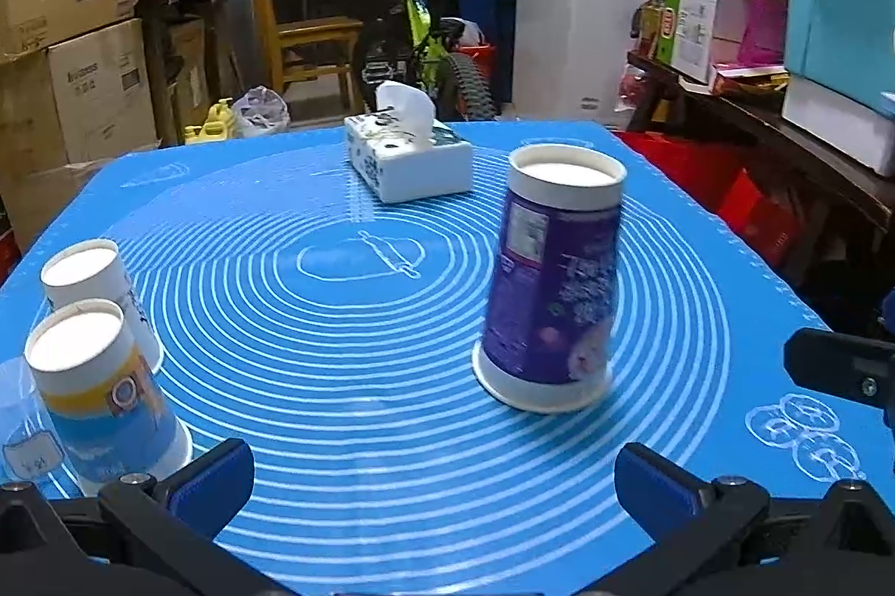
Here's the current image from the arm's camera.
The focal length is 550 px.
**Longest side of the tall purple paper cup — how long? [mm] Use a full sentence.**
The physical length of the tall purple paper cup comes to roughly 139mm.

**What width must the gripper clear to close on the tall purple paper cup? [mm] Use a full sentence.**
To grasp the tall purple paper cup, the gripper must open about 61mm.

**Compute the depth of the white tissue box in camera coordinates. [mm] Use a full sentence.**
The white tissue box sits 476mm from the camera.

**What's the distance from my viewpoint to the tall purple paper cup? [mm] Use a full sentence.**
From the lens, the tall purple paper cup is about 272mm away.

